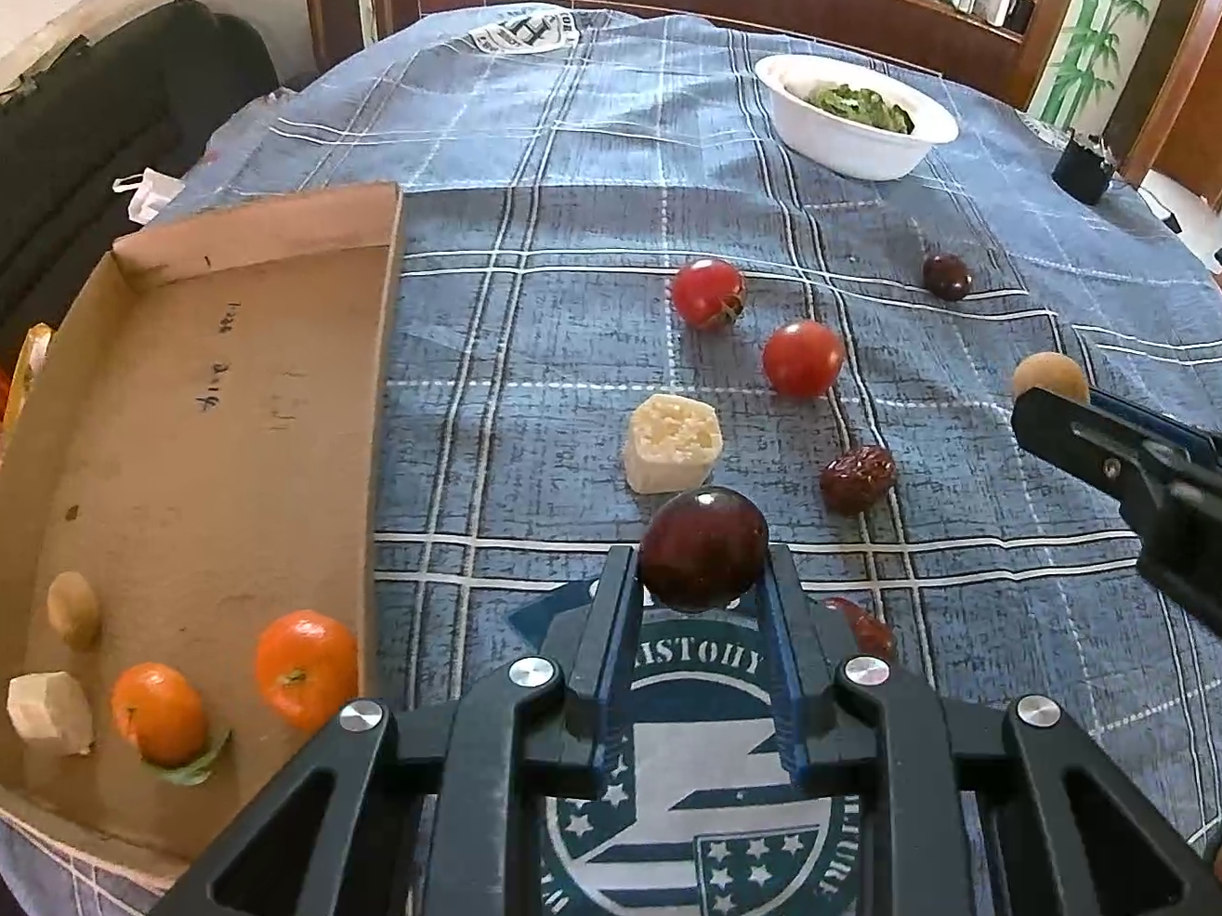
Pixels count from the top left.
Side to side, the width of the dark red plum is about 1.0 in.
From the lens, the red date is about 7.8 in away.
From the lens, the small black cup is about 16.9 in away.
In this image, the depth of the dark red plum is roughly 4.3 in.
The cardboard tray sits 7.4 in from the camera.
